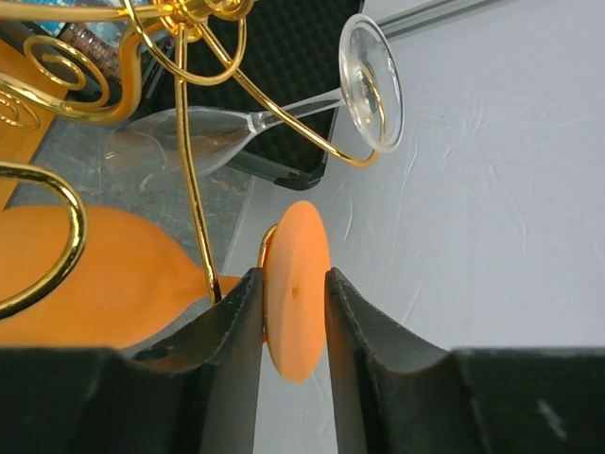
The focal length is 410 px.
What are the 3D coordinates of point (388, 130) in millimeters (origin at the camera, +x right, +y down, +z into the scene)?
(45, -51, 215)

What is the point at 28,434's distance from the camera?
0.030 metres

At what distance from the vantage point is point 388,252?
1.658ft

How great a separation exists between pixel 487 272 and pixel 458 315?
2.14 inches

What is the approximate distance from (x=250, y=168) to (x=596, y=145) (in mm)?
370

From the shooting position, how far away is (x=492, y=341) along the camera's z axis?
1.298 ft

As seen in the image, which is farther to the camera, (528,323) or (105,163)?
(105,163)

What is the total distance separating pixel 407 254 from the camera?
19.24 inches

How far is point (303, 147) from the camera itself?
0.474 meters

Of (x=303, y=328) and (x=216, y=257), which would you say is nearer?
(x=303, y=328)

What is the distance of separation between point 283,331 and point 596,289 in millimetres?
350

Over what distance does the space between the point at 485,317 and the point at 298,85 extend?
13.40 inches

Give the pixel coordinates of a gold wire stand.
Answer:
[188,142]

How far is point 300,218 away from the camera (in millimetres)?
164

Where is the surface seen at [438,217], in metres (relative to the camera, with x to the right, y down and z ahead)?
(0.162, -0.012, 0.490)

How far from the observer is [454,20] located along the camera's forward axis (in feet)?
2.054

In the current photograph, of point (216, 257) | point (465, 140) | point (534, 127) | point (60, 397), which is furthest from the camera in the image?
point (216, 257)

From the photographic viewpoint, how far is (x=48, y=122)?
15.00 inches
